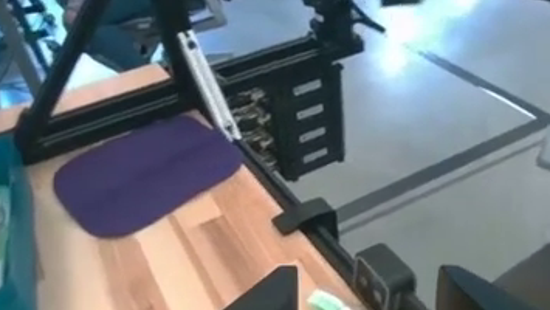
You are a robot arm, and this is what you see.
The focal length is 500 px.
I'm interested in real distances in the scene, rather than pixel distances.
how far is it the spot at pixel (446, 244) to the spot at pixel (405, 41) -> Measured in 3D, the distance from the spot at pixel (446, 244) to the spot at pixel (405, 41) is 5.5 feet.
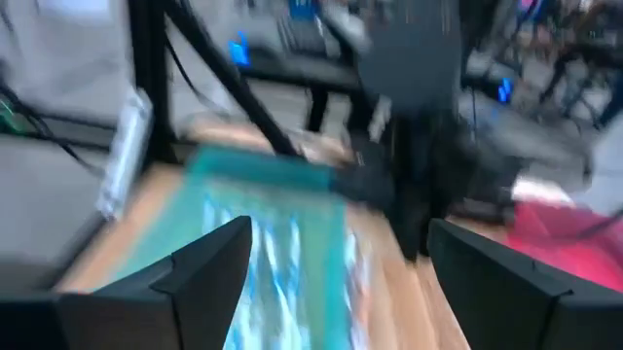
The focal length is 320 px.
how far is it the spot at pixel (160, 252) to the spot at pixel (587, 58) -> Measured in 3D, the distance from the spot at pixel (160, 252) to the spot at pixel (587, 58) is 15.1 feet.
